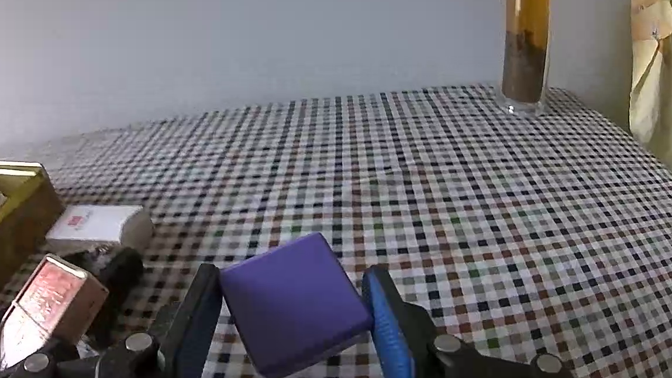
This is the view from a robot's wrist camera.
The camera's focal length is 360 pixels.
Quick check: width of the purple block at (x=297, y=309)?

Probably around 3.7 centimetres.

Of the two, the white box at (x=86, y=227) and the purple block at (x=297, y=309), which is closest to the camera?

The purple block is nearer.

